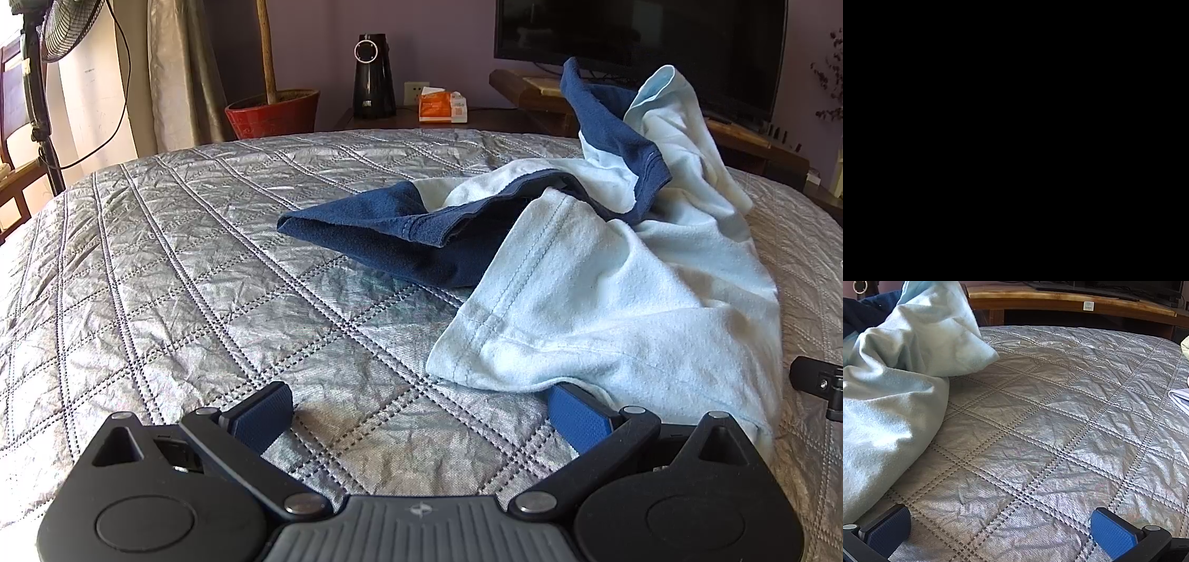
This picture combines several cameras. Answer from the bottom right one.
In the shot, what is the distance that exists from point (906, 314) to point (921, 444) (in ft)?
0.459

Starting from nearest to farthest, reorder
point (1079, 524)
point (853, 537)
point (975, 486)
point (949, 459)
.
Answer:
point (853, 537), point (1079, 524), point (975, 486), point (949, 459)

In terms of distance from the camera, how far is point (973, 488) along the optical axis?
169 mm

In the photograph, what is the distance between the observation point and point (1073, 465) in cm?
19.1

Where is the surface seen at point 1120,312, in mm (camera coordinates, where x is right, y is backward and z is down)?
(393, -941, -415)

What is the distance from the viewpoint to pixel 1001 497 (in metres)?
0.165

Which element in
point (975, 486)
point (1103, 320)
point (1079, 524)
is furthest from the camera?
point (1103, 320)

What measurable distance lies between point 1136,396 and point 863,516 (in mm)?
277

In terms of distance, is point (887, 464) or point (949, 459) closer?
point (887, 464)

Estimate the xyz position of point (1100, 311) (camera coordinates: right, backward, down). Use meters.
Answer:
(0.309, -0.930, -0.405)

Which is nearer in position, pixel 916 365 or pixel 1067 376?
pixel 916 365

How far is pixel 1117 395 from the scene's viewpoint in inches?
11.32

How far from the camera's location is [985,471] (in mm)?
183

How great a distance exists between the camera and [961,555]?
13.1 centimetres

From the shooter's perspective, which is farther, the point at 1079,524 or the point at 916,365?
the point at 916,365

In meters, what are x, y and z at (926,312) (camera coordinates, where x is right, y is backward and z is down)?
(-0.089, -0.259, -0.112)

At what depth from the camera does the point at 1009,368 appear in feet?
1.066

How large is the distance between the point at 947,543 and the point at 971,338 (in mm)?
192

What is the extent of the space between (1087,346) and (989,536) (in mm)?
353

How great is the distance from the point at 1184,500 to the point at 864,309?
36.1 centimetres

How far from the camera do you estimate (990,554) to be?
132 mm

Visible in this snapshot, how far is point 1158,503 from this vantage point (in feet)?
0.535

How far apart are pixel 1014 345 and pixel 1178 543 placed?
357 millimetres
